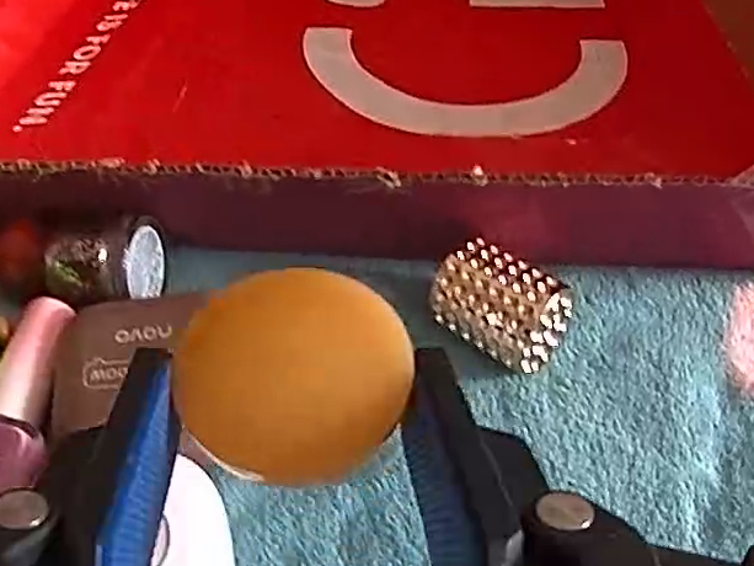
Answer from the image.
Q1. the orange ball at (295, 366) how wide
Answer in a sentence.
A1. To grasp the orange ball at (295, 366), the gripper must open about 4 cm.

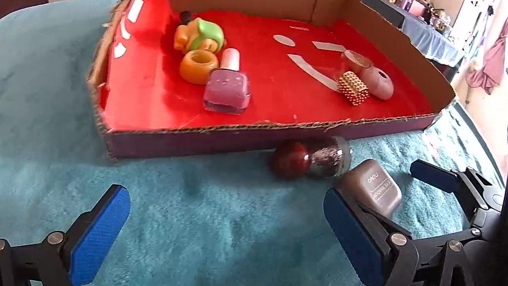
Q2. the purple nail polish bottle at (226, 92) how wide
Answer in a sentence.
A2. To grasp the purple nail polish bottle at (226, 92), the gripper must open about 3 cm.

